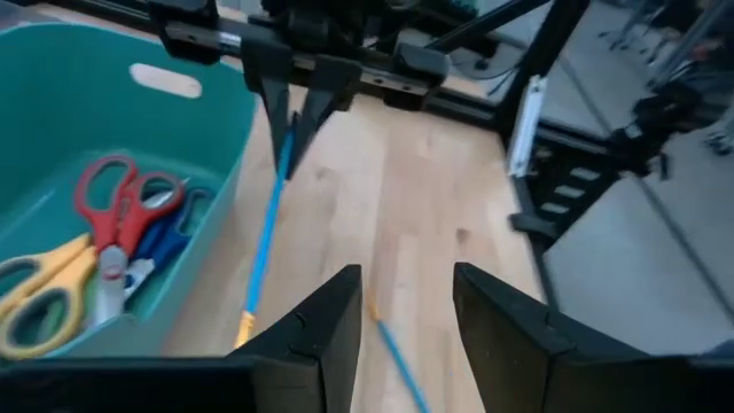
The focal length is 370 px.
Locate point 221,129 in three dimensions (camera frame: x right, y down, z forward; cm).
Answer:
(-13.9, -7.6, 34.8)

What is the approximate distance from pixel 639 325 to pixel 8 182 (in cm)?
195.9

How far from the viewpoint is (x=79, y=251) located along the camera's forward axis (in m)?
0.270

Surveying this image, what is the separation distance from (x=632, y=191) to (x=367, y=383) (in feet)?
8.767

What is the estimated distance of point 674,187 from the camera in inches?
99.80

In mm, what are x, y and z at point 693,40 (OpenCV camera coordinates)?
(3084, -1618, 3511)

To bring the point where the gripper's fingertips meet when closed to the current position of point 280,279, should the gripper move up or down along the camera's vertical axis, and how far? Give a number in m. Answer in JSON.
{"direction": "down", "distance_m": 0.041}

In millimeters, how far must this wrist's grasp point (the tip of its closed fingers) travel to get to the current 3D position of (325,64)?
161

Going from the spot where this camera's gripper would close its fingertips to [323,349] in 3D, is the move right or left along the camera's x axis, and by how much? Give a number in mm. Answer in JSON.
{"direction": "left", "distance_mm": 18}

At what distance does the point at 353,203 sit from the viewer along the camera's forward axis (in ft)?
1.346

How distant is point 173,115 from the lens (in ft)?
1.137

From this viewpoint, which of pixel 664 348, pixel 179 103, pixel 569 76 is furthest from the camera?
pixel 569 76

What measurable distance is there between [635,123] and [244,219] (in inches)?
25.48

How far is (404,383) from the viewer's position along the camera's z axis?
28.6 cm

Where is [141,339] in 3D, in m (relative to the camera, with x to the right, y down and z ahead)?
(-0.123, 0.069, 0.198)

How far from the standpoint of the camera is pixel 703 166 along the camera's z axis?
2892 millimetres

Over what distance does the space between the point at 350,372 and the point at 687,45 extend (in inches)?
193.14

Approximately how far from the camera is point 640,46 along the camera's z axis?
4472mm

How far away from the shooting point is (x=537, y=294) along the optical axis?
38.7 centimetres

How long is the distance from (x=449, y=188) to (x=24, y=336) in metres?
0.415

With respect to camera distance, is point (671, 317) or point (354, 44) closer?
point (354, 44)

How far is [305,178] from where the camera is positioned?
1.375 ft

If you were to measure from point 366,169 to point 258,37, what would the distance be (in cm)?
25.5

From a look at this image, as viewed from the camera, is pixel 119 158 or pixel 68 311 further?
pixel 119 158

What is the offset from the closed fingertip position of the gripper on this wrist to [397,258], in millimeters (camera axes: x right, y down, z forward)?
(17, 29, 262)

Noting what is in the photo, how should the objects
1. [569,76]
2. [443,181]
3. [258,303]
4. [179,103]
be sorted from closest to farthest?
[258,303] → [179,103] → [443,181] → [569,76]

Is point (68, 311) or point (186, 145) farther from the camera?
point (186, 145)
